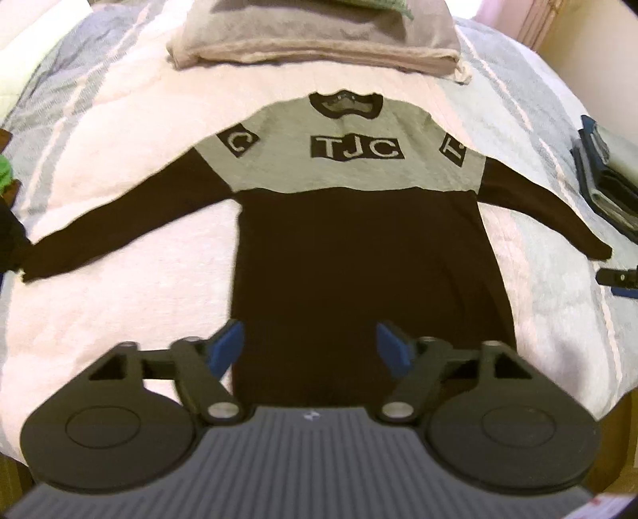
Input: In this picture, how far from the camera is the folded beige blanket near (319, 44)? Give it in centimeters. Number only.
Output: 54
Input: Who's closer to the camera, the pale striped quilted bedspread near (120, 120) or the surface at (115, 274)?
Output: surface at (115, 274)
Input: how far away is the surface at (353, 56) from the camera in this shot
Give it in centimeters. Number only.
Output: 57
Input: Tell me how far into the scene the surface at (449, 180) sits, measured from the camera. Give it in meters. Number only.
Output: 0.47
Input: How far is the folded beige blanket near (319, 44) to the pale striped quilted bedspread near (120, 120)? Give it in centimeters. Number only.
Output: 48
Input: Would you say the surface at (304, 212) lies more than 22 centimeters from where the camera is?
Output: yes
